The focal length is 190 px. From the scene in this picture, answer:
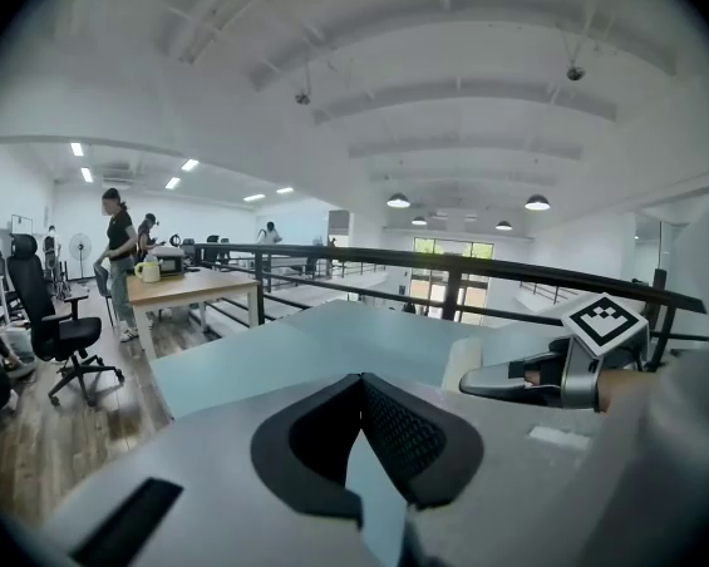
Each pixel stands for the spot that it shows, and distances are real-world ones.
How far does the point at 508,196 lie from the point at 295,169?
519.6cm

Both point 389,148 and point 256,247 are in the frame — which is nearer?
point 256,247

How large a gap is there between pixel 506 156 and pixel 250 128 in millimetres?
4584

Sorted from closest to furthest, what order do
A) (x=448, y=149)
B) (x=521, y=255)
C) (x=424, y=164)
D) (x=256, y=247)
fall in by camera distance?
(x=256, y=247), (x=448, y=149), (x=424, y=164), (x=521, y=255)

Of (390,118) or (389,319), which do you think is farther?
(390,118)

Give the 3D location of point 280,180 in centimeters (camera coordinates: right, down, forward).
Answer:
(-126.5, -175.1, 285.8)

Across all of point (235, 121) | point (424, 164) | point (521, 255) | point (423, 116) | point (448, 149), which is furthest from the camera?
point (521, 255)

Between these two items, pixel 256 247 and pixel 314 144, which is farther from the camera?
pixel 314 144

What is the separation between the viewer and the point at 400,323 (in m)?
0.69

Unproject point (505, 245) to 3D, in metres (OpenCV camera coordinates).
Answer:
(4.422, -1.109, 4.612)

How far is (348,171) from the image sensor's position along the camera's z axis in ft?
13.45

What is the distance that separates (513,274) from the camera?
634 mm

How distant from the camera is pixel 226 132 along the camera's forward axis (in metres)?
1.84

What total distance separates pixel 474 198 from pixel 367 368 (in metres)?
5.77

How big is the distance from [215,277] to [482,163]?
4942 mm

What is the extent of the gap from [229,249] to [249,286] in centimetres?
74.1

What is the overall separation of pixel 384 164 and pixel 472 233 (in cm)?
325.9

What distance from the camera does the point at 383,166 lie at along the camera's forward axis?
4.18 metres

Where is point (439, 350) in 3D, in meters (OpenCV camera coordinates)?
(0.240, 0.192, 0.493)

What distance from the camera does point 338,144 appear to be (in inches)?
140.00

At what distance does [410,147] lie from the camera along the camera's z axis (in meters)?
3.23

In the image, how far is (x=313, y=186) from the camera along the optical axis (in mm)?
3451

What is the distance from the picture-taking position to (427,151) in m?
3.29
